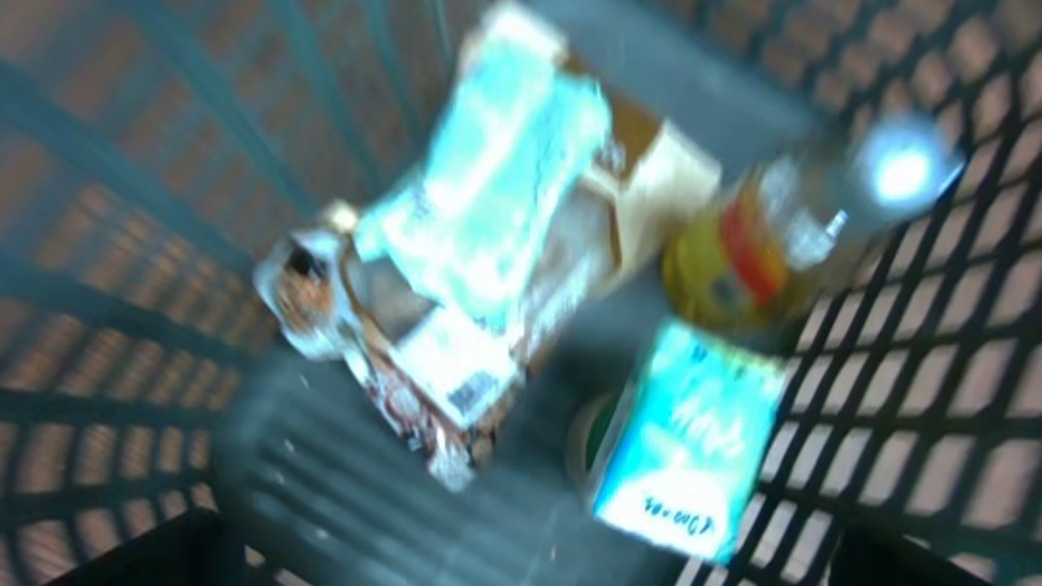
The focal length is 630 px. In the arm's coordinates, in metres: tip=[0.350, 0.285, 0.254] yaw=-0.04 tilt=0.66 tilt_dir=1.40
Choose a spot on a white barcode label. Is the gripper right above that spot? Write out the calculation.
White barcode label: pixel (455, 359)
Where the gripper would land: (483, 477)
Offset right in the picture: about -0.015 m
Offset up in the picture: about 0.053 m
Picture right, in the arm's axes = (cos(yaw), sin(yaw)) = (cos(-0.04), sin(-0.04)) = (0.999, -0.040)
Picture up, in the arm's axes = (-sin(yaw), cos(yaw)) = (0.040, 0.999)
Move = offset right * picture right + offset up * picture up = -0.015 * (0.999, -0.040) + 0.053 * (0.040, 0.999) = (-0.013, 0.054) m
Target = tip + move = (0.350, 0.285) + (-0.013, 0.054) = (0.337, 0.339) m
Length of the move = sqrt((-0.013)^2 + 0.054^2) = 0.056 m
Lined up (within 0.02 m)? 0.056 >= 0.02, so no
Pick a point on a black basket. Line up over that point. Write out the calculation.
Black basket: pixel (151, 110)
Where the gripper would land: (483, 477)
Offset right in the picture: about -0.095 m
Offset up in the picture: about 0.101 m
Picture right, in the arm's axes = (cos(yaw), sin(yaw)) = (cos(-0.04), sin(-0.04)) = (0.999, -0.040)
Picture up, in the arm's axes = (-sin(yaw), cos(yaw)) = (0.040, 0.999)
Move = offset right * picture right + offset up * picture up = -0.095 * (0.999, -0.040) + 0.101 * (0.040, 0.999) = (-0.091, 0.105) m
Target = tip + move = (0.350, 0.285) + (-0.091, 0.105) = (0.259, 0.390) m
Length of the move = sqrt((-0.091)^2 + 0.105^2) = 0.139 m
Lined up already (within 0.02 m)? 0.139 >= 0.02, so no
